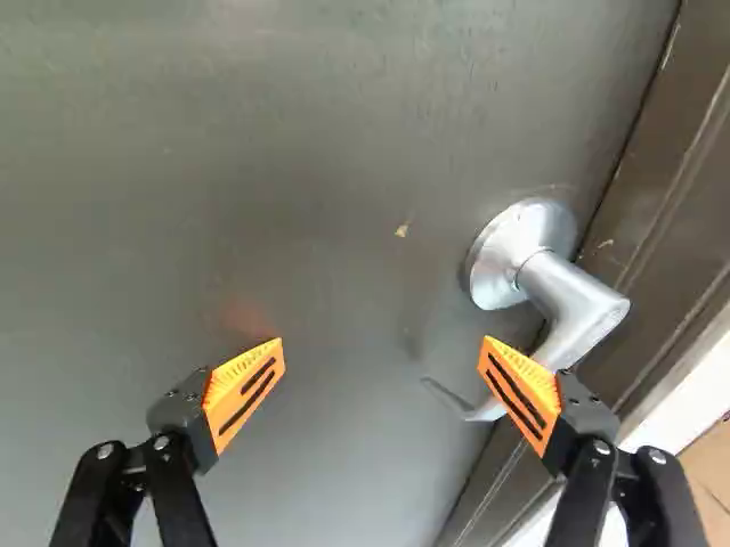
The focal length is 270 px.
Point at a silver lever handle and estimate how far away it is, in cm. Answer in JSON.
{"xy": [516, 261], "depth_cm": 17.6}
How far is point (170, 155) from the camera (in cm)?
10.4
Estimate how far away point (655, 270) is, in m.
0.173
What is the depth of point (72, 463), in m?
0.168
